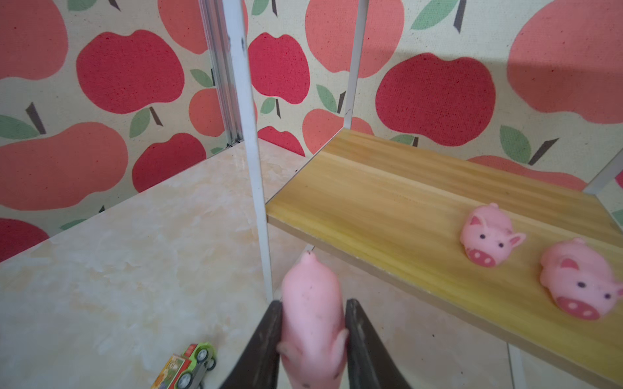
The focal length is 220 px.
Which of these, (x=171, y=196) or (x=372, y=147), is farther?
(x=171, y=196)

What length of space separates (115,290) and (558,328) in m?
0.455

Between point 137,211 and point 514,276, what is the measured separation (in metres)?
0.540

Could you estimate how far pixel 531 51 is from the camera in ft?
0.961

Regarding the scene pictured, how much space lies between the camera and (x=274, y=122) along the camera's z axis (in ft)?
1.957

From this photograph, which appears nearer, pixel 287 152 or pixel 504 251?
pixel 504 251

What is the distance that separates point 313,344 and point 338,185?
168 mm

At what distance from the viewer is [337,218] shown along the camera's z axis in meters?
0.199

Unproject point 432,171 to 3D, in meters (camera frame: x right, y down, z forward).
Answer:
(0.144, -0.026, 0.261)

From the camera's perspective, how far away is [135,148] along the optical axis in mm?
476

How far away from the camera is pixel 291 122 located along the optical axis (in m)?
0.566

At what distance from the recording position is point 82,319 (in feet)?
0.909

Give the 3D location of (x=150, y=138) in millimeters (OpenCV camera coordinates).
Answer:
(-365, -119, 494)

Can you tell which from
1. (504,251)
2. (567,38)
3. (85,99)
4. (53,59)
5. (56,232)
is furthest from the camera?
(56,232)

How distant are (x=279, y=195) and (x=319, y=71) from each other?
0.348m

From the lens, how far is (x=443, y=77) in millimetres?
358

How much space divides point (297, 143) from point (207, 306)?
412 millimetres

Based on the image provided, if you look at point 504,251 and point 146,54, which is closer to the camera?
point 504,251

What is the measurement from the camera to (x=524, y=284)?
0.518 feet

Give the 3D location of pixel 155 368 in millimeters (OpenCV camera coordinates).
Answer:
(-171, 177, 246)

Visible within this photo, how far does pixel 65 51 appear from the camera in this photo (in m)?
0.345

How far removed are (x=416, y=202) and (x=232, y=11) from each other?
0.670 feet

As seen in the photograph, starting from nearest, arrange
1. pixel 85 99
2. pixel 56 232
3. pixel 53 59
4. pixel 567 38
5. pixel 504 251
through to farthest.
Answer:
1. pixel 504 251
2. pixel 567 38
3. pixel 53 59
4. pixel 85 99
5. pixel 56 232
